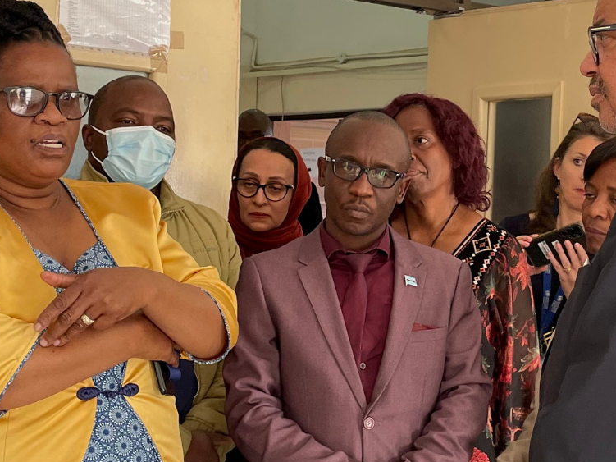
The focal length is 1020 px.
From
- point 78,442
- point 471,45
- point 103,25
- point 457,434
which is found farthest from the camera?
point 471,45

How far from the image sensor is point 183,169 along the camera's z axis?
3.95 metres

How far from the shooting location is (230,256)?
2884mm

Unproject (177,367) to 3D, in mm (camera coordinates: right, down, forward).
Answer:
(-222, 232, 1730)

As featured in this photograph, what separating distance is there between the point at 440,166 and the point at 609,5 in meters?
1.36

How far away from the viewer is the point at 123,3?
3.78m

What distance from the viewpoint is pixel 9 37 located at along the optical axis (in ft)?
5.54

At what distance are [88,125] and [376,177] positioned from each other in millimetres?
915

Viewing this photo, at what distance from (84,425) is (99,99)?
4.88ft

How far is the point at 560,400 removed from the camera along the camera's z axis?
1396 millimetres

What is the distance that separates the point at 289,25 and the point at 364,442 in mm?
6614

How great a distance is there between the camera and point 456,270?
245 cm

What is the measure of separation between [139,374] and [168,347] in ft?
0.25

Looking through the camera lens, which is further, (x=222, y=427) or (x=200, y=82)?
(x=200, y=82)

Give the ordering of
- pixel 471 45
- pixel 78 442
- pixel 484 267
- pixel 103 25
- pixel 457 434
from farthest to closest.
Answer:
1. pixel 471 45
2. pixel 103 25
3. pixel 484 267
4. pixel 457 434
5. pixel 78 442

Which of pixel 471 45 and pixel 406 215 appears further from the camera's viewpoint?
pixel 471 45

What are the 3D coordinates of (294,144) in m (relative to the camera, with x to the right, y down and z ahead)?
(-0.12, -0.72, 8.43)

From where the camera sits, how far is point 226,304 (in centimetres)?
175

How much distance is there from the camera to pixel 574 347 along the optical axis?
1414mm

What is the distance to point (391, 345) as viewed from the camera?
2.28 meters

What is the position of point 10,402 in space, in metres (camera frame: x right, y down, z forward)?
(-0.43, 0.25, 1.48)

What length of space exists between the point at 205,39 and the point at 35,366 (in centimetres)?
268
